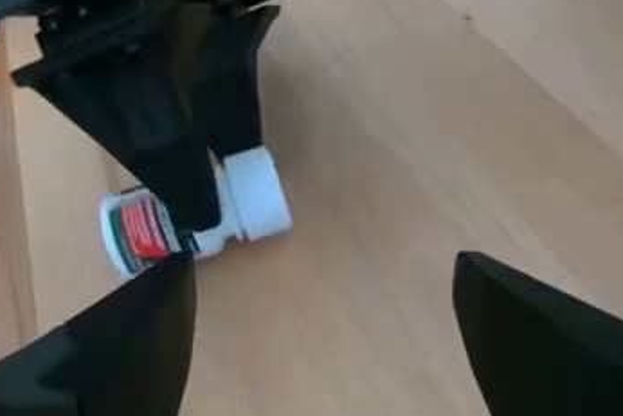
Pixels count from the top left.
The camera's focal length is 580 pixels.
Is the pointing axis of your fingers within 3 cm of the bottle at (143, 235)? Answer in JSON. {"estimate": false}
